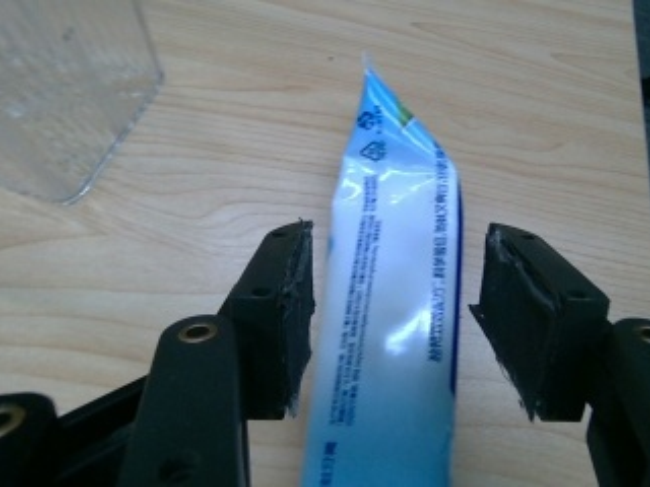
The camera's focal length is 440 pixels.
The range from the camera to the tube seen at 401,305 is 13 cm.
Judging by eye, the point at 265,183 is 19 cm from the camera.
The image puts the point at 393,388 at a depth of 12 cm.
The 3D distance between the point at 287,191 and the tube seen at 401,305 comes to 8 cm.
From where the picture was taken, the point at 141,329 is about 16 cm away.
